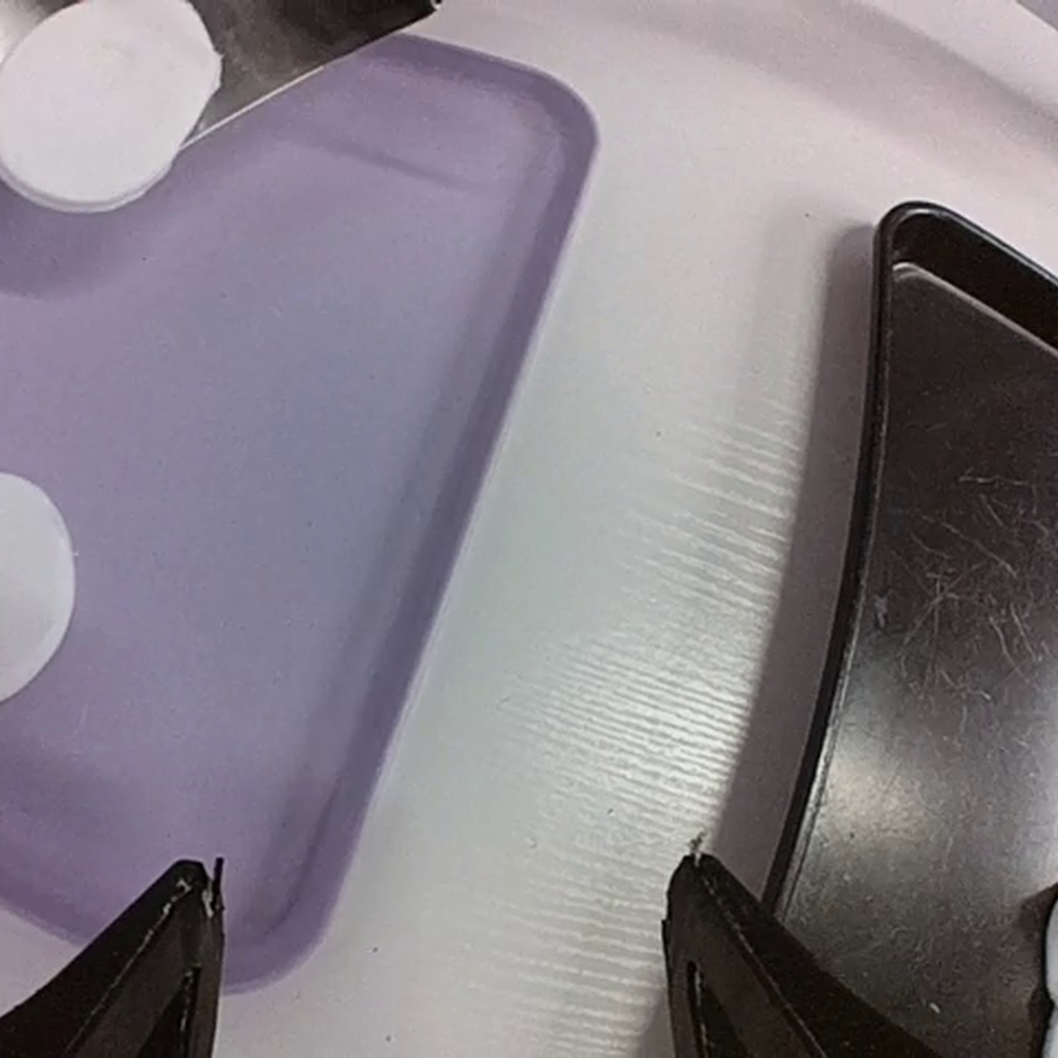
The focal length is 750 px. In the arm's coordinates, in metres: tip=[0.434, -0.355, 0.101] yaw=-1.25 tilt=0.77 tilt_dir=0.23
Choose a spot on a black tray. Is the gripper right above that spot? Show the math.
Black tray: at (997, 618)
Spot straight below the gripper: (413, 837)
Gap right in the image ≈ 0.199 m
Gap up in the image ≈ 0.054 m
Image right, in the arm's axes = (cos(yaw), sin(yaw)) = (cos(-1.25), sin(-1.25)) = (0.315, -0.949)
Image up, in the arm's axes = (-sin(yaw), cos(yaw)) = (0.949, 0.315)
Move = gap right * image right + gap up * image up = 0.199 * (0.315, -0.949) + 0.054 * (0.949, 0.315) = (0.114, -0.172) m
Target = tip + move = (0.434, -0.355) + (0.114, -0.172) = (0.548, -0.527) m
Distance to move = sqrt(0.114^2 + (-0.172)^2) = 0.206 m
Lined up (within 0.02 m)? 0.206 >= 0.02, so no
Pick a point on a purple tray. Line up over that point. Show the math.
Purple tray: at (314, 441)
Spot straight below the gripper: (413, 837)
Gap right in the image ≈ -0.030 m
Gap up in the image ≈ 0.105 m
Image right, in the arm's axes = (cos(yaw), sin(yaw)) = (cos(-1.25), sin(-1.25)) = (0.315, -0.949)
Image up, in the arm's axes = (-sin(yaw), cos(yaw)) = (0.949, 0.315)
Move = gap right * image right + gap up * image up = -0.030 * (0.315, -0.949) + 0.105 * (0.949, 0.315) = (0.090, 0.062) m
Target = tip + move = (0.434, -0.355) + (0.090, 0.062) = (0.524, -0.293) m
Distance to move = sqrt(0.090^2 + 0.062^2) = 0.109 m
Lined up before moving (within 0.02 m)? 0.109 >= 0.02, so no
